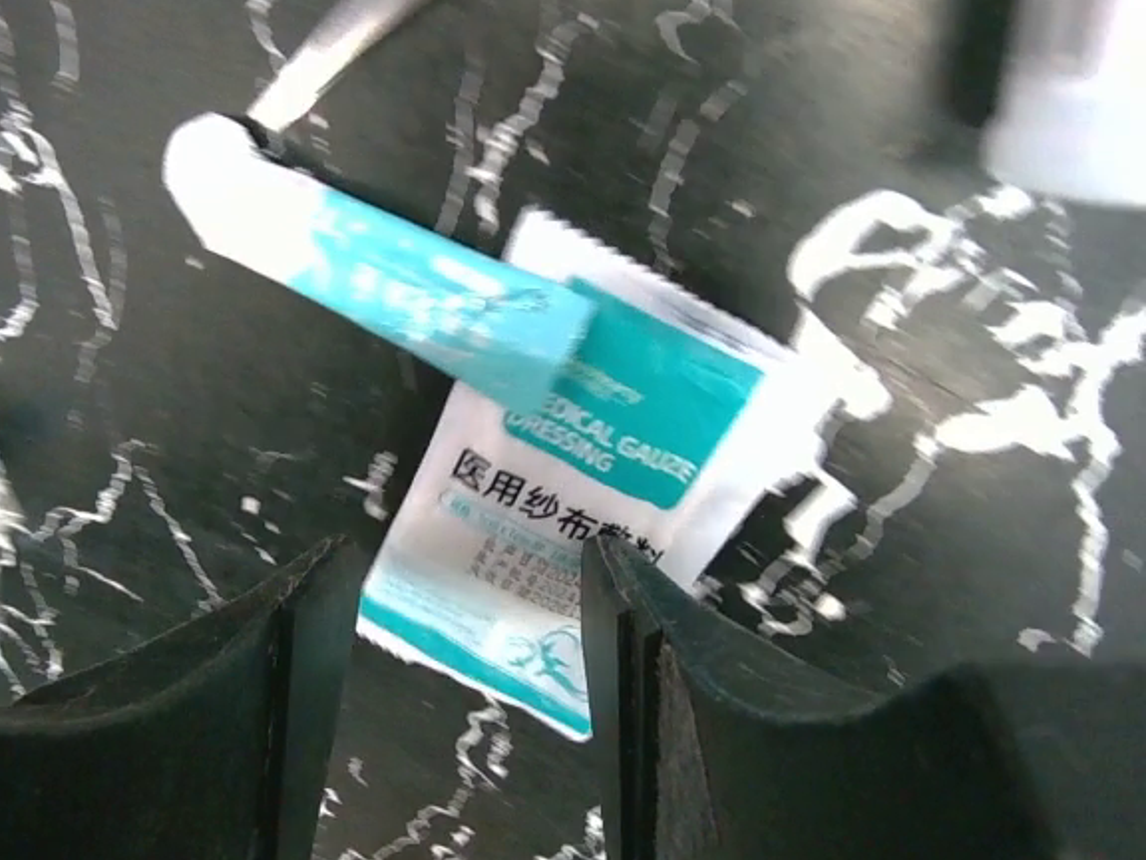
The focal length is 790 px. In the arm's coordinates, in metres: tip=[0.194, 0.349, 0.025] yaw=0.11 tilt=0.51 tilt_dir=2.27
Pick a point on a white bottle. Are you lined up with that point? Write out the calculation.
White bottle: at (1069, 126)
Where the gripper would land: (482, 526)
Gap right in the picture ≈ 0.070 m
Gap up in the picture ≈ 0.079 m
Picture right, in the arm's axes = (cos(yaw), sin(yaw)) = (cos(0.11), sin(0.11)) = (0.994, 0.110)
Picture up, in the arm's axes = (-sin(yaw), cos(yaw)) = (-0.110, 0.994)
Move = gap right × picture right + gap up × picture up = 0.070 × (0.994, 0.110) + 0.079 × (-0.110, 0.994) = (0.061, 0.086) m
Target = tip + move = (0.194, 0.349) + (0.061, 0.086) = (0.255, 0.435) m
Length of the move = √(0.061² + 0.086²) = 0.105 m
Lined up (within 0.02 m)? 0.105 ≥ 0.02, so no
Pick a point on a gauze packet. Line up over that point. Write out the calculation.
Gauze packet: at (679, 413)
Where the gripper would land: (482, 526)
Gap right in the picture ≈ 0.036 m
Gap up in the picture ≈ 0.029 m
Picture right, in the arm's axes = (cos(yaw), sin(yaw)) = (cos(0.11), sin(0.11)) = (0.994, 0.110)
Picture up, in the arm's axes = (-sin(yaw), cos(yaw)) = (-0.110, 0.994)
Move = gap right × picture right + gap up × picture up = 0.036 × (0.994, 0.110) + 0.029 × (-0.110, 0.994) = (0.033, 0.033) m
Target = tip + move = (0.194, 0.349) + (0.033, 0.033) = (0.227, 0.382) m
Length of the move = √(0.033² + 0.033²) = 0.047 m
Lined up to begin with (within 0.02 m)? 0.047 ≥ 0.02, so no
